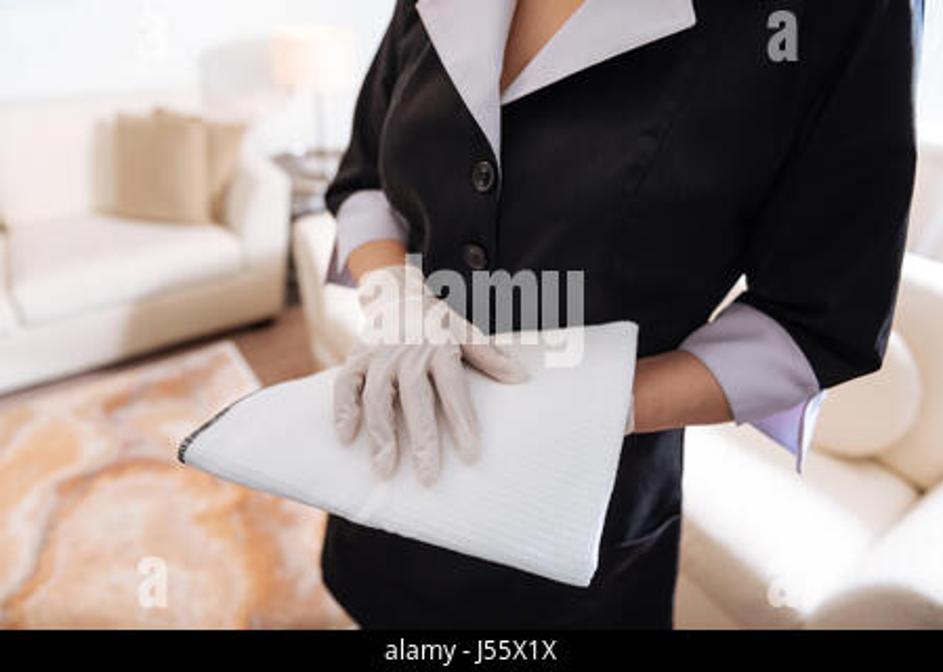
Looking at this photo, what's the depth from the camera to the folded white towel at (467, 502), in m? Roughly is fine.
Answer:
0.57 metres
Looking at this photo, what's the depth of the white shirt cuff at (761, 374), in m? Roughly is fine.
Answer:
0.65 metres
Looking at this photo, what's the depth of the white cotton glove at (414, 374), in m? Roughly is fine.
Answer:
0.63 metres
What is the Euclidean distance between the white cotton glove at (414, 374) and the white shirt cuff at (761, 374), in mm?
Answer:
292 millimetres
